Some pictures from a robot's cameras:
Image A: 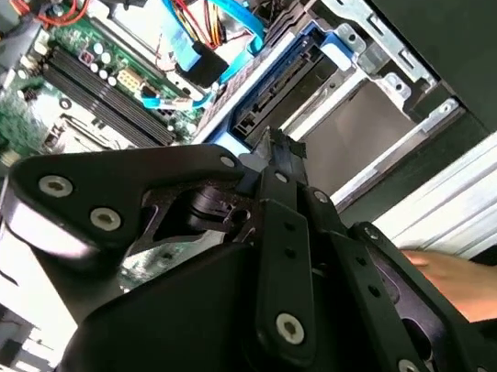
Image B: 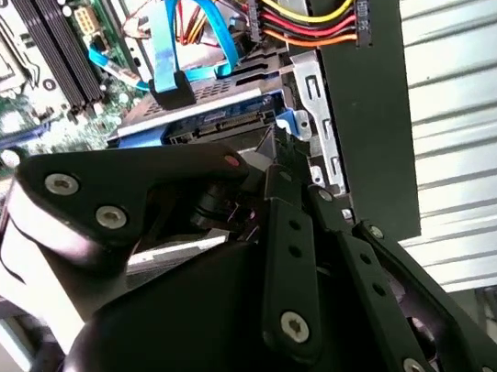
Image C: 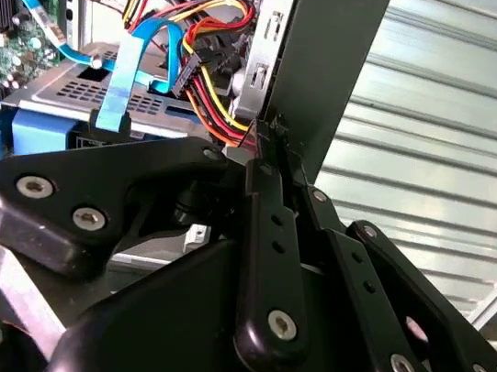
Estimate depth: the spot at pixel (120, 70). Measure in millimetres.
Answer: 132 millimeters
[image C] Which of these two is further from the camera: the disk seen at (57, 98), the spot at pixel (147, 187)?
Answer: the disk seen at (57, 98)
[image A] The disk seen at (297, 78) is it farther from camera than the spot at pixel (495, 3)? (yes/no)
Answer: yes
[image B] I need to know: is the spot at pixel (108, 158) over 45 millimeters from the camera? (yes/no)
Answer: yes
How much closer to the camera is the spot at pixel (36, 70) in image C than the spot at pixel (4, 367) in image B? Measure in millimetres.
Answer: 231 millimeters
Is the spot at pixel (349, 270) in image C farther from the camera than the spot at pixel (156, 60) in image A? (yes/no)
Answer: no
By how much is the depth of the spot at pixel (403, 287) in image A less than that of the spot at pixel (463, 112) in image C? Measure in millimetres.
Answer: 261 millimeters
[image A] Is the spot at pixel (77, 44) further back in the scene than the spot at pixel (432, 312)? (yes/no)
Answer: yes
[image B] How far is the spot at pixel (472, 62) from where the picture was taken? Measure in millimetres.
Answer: 332 millimeters
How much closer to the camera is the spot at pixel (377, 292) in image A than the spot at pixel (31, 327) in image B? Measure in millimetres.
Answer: 448 millimeters
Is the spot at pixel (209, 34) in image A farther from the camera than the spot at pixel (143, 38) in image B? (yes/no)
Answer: no
